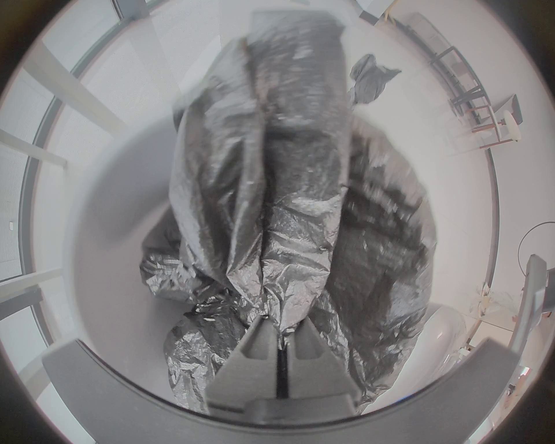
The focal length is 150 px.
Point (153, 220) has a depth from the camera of 23.3 cm.
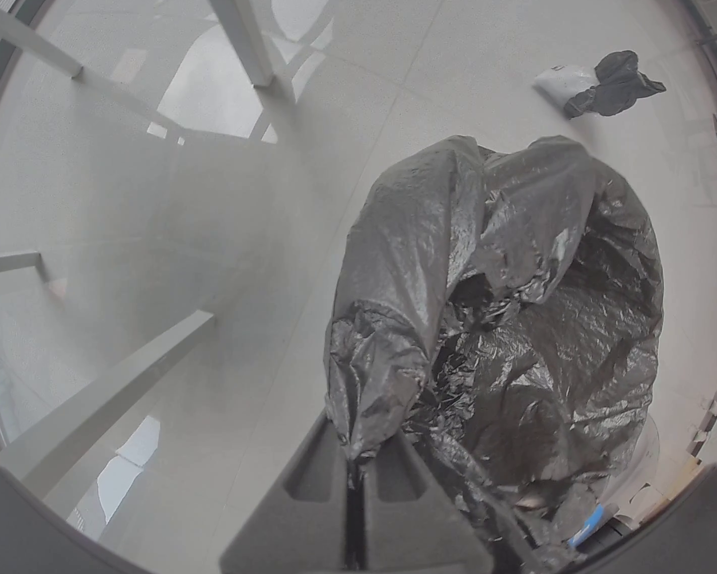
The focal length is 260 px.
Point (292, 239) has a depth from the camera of 31.5 cm.
